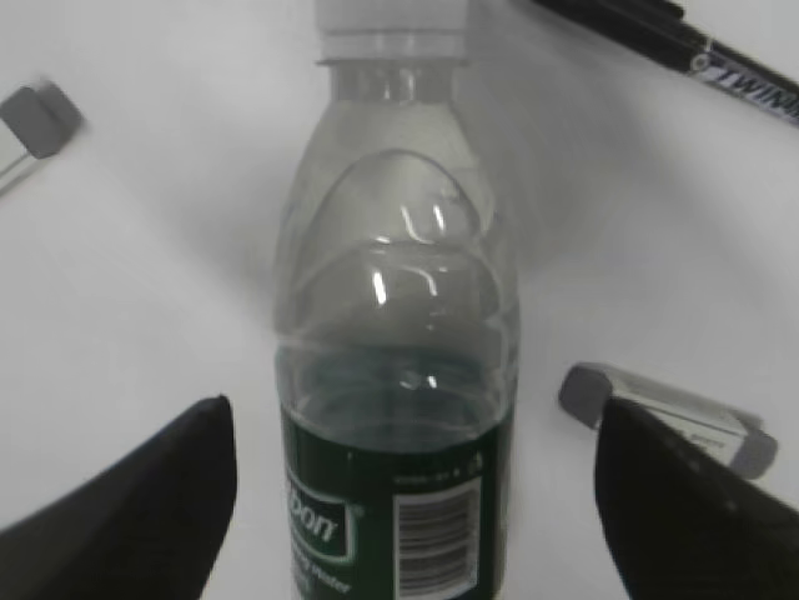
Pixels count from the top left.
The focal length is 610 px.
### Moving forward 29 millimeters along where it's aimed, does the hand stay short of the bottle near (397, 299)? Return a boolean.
false

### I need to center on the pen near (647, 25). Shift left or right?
right

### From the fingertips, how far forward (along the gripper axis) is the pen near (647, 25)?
61 millimeters

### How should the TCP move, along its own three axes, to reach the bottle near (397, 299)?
3 millimeters left, 27 millimeters up, 16 millimeters forward

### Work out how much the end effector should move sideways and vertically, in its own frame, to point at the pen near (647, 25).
56 millimeters right, 79 millimeters up

